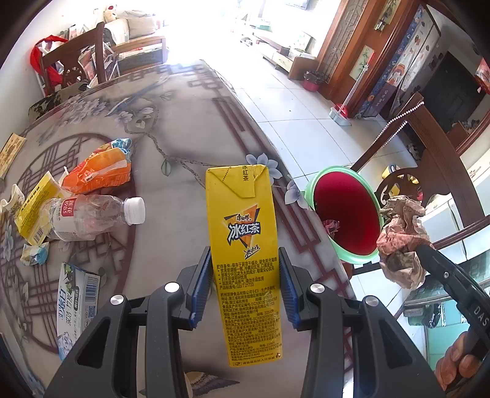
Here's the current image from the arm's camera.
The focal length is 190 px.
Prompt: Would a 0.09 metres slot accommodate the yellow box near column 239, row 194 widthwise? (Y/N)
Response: Y

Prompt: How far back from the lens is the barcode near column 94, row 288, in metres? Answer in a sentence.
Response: From the viewpoint of this photo, the barcode near column 94, row 288 is 0.170 metres away.

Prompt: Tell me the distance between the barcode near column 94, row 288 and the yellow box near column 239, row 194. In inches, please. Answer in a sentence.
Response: The vector from the barcode near column 94, row 288 to the yellow box near column 239, row 194 has a length of 9.2 inches.

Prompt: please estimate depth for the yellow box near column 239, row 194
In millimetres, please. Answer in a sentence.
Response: The yellow box near column 239, row 194 lies at roughly 103 millimetres from the camera.

